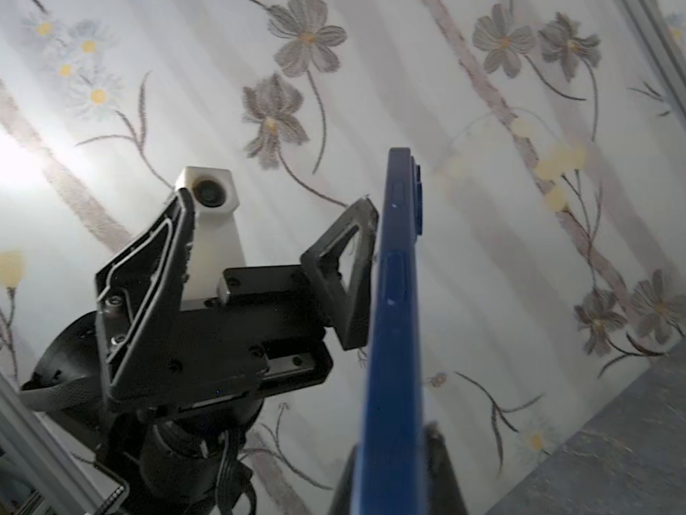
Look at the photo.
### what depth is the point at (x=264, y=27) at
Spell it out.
sixty-four centimetres

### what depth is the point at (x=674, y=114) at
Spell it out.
sixty-nine centimetres

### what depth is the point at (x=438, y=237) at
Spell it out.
seventy-one centimetres

